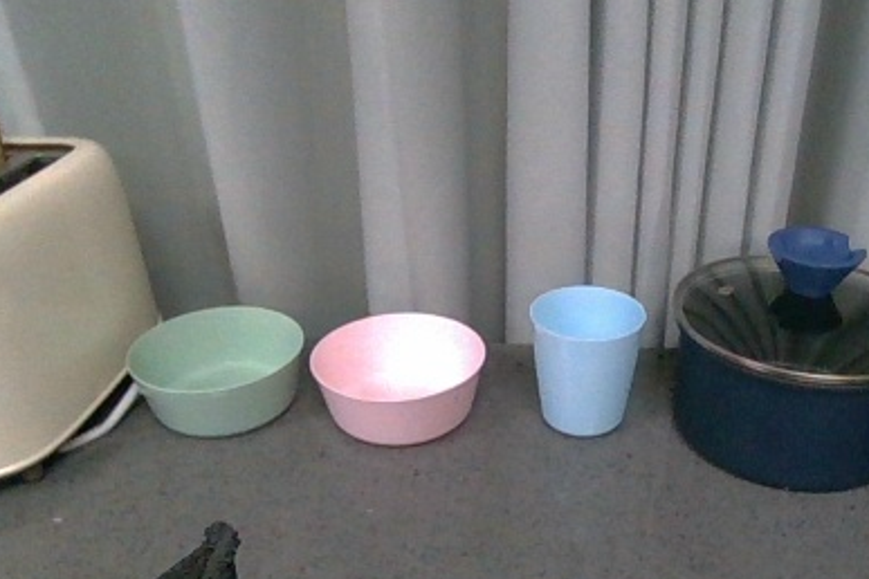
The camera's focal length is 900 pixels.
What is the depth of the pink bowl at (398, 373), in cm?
63.0
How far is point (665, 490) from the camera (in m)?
0.550
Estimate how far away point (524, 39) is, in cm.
58.3
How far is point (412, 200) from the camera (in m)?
0.637
